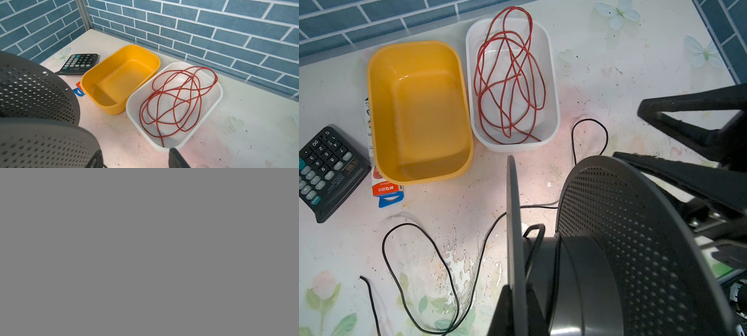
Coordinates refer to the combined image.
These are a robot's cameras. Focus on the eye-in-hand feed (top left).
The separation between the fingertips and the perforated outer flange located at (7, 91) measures 11.1 cm.
